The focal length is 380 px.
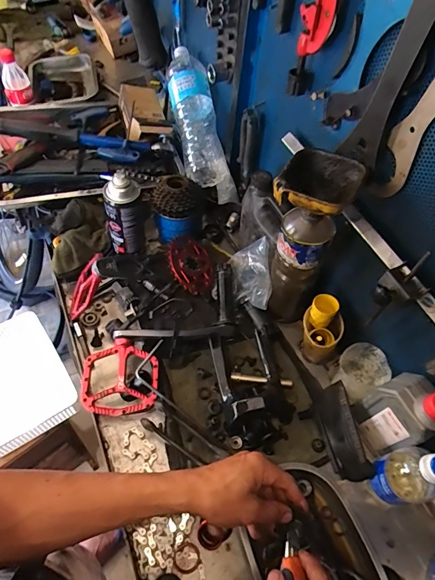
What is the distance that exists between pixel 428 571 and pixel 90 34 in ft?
5.567

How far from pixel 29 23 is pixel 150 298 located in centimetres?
130.7

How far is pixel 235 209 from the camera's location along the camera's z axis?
80.1 cm

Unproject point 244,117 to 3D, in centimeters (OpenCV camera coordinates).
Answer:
(4.8, -31.1, 68.4)

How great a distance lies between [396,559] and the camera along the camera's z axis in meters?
0.507

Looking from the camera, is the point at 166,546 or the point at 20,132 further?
the point at 20,132

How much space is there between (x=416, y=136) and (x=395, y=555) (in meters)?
0.533

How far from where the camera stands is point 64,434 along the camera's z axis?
108.7cm

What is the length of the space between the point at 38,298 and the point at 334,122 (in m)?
1.557

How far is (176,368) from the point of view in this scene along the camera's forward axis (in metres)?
0.633

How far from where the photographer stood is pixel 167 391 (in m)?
0.587

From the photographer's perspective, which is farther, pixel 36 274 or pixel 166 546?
pixel 36 274

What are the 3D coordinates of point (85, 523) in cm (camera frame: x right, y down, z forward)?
(-12.9, 22.7, 37.0)

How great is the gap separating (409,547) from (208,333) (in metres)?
0.407

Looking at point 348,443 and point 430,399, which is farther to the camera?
point 348,443

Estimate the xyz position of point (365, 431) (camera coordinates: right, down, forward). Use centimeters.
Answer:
(22.0, 21.0, 56.3)

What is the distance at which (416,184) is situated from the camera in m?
0.438

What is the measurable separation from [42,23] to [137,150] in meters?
0.993

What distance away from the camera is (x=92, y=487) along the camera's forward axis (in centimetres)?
38.3

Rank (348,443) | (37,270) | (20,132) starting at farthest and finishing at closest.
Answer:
(37,270) → (20,132) → (348,443)

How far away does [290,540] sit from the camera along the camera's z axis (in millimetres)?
414

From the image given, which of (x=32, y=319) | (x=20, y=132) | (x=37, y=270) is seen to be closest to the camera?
(x=20, y=132)

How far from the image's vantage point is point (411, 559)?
0.509 metres
